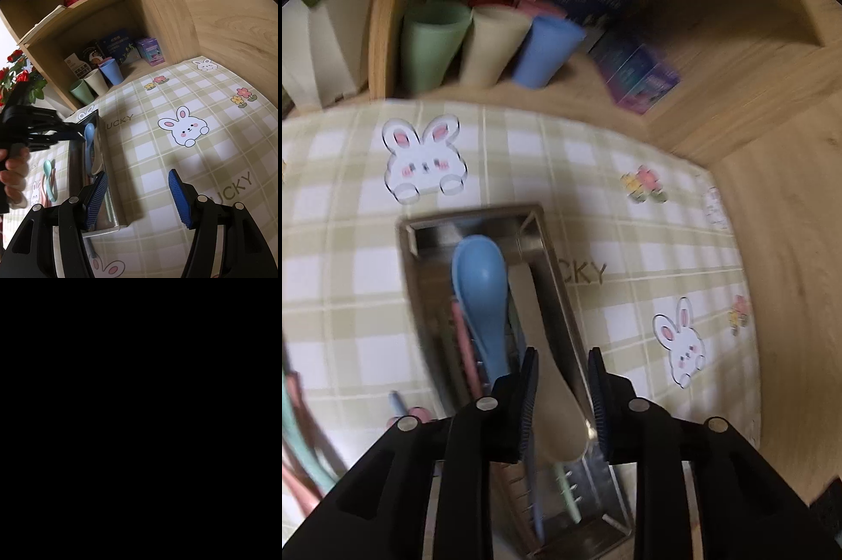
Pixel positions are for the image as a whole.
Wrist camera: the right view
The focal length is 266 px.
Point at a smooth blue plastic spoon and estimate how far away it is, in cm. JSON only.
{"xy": [482, 293], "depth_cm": 16.9}
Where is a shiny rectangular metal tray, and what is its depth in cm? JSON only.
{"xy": [555, 276], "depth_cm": 16.9}
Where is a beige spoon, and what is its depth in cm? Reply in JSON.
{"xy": [555, 409], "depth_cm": 16.3}
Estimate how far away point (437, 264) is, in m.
0.17
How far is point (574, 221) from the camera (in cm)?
23.8
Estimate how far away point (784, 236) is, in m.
0.32
